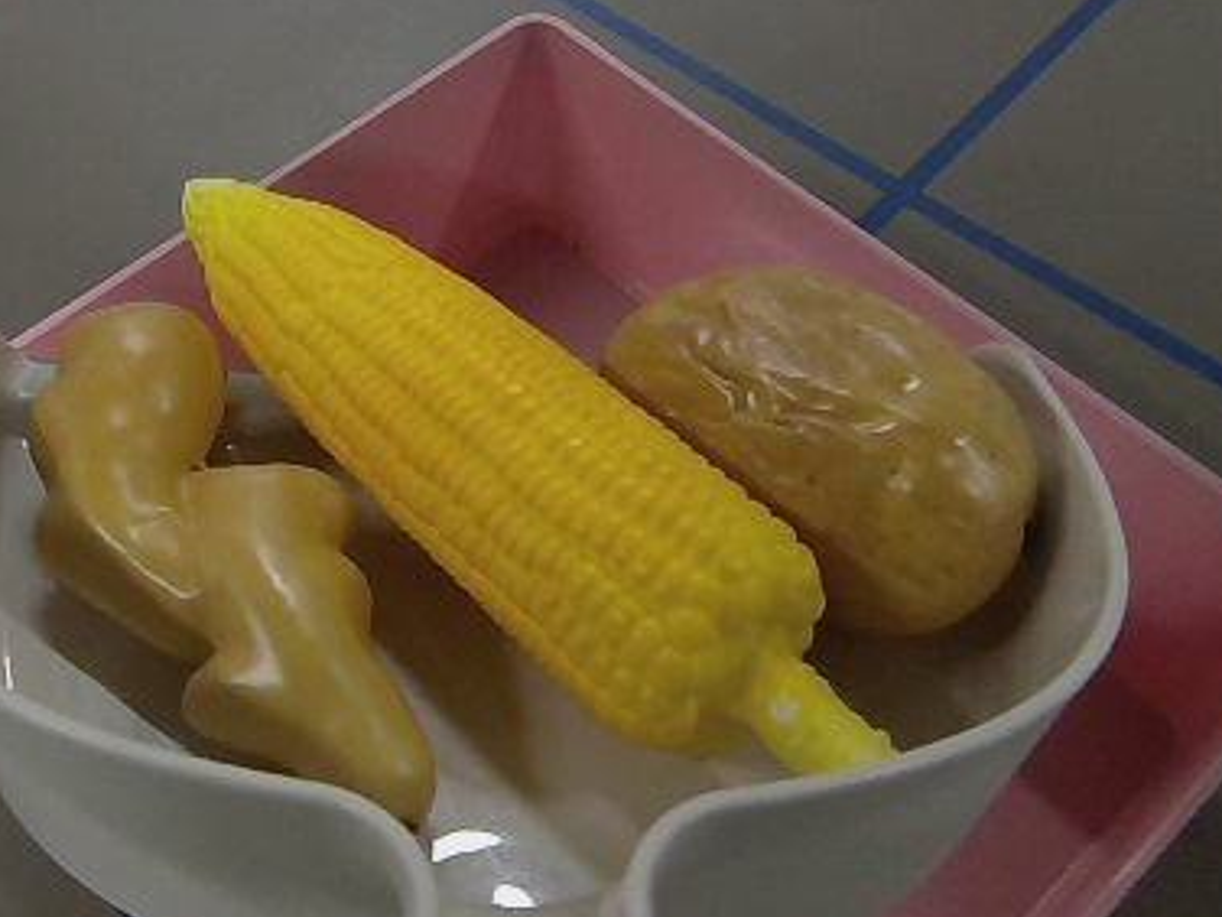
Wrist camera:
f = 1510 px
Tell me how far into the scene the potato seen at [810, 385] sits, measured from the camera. About 24.8 centimeters.
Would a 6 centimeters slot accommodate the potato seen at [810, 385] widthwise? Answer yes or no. yes
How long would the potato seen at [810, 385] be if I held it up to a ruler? It's about 7.0 centimeters long.
